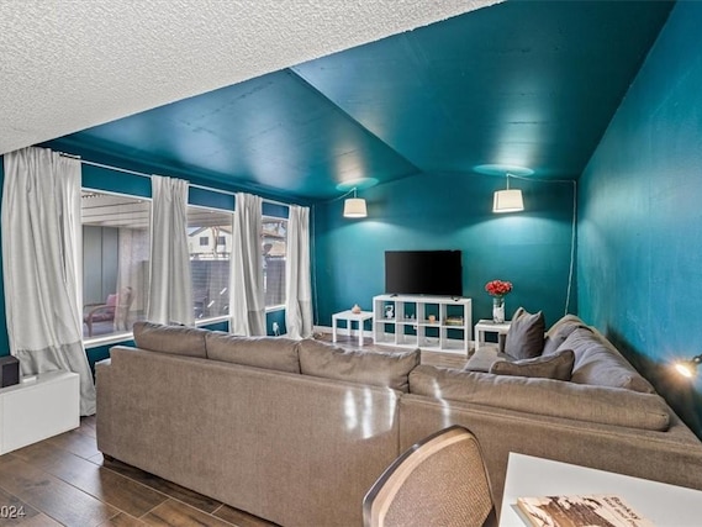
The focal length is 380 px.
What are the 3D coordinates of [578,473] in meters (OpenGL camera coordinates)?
(0.66, -0.61, -1.09)

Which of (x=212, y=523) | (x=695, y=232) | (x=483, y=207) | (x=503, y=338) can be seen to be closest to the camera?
(x=695, y=232)

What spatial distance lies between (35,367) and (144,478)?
61.3 inches

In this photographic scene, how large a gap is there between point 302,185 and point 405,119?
2.59m

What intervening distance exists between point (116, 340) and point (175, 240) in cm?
120

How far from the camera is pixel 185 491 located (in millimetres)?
2124

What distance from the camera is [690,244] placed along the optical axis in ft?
4.79

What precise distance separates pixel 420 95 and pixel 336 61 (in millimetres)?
719

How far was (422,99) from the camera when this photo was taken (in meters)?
2.91

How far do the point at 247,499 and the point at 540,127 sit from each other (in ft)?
11.2

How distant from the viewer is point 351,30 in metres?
1.21

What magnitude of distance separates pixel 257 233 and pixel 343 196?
1813mm

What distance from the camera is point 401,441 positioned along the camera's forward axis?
1576 mm

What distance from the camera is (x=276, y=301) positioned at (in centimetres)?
634

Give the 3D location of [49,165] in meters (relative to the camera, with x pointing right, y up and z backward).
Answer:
(-2.52, 0.82, -3.14)

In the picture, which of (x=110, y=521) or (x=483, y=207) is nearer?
(x=110, y=521)

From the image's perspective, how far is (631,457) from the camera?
4.00 ft

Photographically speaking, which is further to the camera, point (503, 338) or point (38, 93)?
point (503, 338)

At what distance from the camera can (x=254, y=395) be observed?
6.13 ft

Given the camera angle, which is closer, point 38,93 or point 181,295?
point 38,93

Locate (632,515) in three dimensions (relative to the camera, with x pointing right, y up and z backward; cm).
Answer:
(66, -59, -88)

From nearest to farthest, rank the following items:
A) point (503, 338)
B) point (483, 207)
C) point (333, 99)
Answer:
point (333, 99) < point (503, 338) < point (483, 207)

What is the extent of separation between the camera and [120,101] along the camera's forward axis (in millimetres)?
1766
